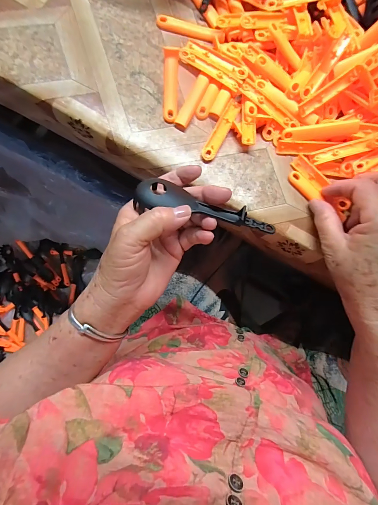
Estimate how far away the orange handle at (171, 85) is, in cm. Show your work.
Opposite edges: (171, 46), (171, 123)
Physical size: about 8.2 cm
Apparent size = 123 - 46 = 77 px
Focal length: about 270 px
Distance = focal length * physical size / apparent size = 270 * 8.2 / 77 = 28.8 cm
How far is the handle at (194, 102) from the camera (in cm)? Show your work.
Opposite edges: (205, 75), (178, 129)
Physical size: about 6.4 cm
Apparent size = sqrt((205 - 178)^2 + (129 - 75)^2) = 60 px
Distance = focal length * physical size / apparent size = 270 * 6.4 / 60 = 28.8 cm
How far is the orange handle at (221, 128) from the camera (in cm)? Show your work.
Opposite edges: (239, 96), (204, 161)
Physical size: about 8.0 cm
Apparent size = sqrt((239 - 204)^2 + (161 - 96)^2) = 74 px
Distance = focal length * physical size / apparent size = 270 * 8.0 / 74 = 29.2 cm
